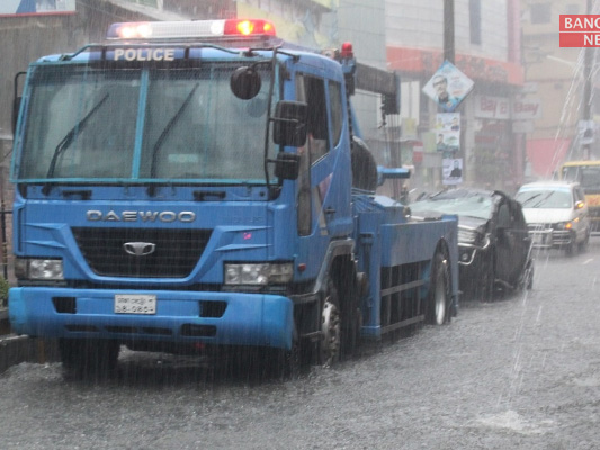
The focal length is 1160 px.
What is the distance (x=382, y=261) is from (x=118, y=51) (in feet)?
11.0

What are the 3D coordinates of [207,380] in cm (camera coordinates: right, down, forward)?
(-73, 123, 915)

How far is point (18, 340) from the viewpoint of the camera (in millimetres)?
9891

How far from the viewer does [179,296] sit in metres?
8.18

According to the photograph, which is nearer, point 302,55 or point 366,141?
point 302,55

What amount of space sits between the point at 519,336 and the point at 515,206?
21.3 ft

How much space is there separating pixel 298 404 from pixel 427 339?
171 inches

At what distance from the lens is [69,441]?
668 centimetres

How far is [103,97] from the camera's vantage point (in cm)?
862

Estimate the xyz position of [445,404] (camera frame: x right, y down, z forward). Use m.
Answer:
(0.98, 1.21, 7.86)

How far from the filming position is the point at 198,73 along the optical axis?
8.54 meters

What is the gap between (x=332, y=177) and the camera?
30.8ft

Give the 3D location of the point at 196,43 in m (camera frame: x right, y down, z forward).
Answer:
(-0.81, -1.42, 9.02)

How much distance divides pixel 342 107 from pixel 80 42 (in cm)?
1473

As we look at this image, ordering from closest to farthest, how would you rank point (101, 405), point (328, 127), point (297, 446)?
1. point (297, 446)
2. point (101, 405)
3. point (328, 127)

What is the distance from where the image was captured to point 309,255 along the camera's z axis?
342 inches

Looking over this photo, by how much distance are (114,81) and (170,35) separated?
841 mm

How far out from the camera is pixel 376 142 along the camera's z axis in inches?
485

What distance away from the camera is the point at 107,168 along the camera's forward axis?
846 centimetres

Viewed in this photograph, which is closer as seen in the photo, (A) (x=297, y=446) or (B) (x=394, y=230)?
(A) (x=297, y=446)

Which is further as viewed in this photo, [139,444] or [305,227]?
[305,227]

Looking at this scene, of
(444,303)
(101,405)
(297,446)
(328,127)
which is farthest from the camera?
(444,303)

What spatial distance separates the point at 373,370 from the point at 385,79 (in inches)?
153
